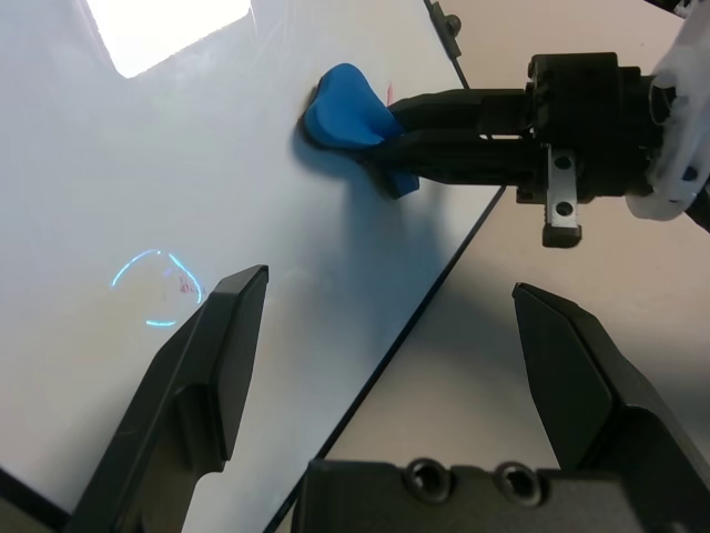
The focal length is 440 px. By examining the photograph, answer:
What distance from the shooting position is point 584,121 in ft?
0.607

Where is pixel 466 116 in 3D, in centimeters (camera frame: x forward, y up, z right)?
(22.5, 7.9, 5.7)

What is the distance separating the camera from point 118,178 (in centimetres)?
15.6

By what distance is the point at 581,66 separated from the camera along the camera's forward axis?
7.46 inches

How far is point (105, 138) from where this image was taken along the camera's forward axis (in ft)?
0.501

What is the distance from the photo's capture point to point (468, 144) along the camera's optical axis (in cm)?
21.1

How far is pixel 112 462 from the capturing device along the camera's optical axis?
0.203 ft

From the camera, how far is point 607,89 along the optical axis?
0.598 feet

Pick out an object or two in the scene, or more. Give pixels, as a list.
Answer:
- eraser [346,106]

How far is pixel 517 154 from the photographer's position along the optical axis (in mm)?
201

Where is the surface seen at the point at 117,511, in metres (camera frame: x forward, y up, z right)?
(0.056, -0.031, -0.031)
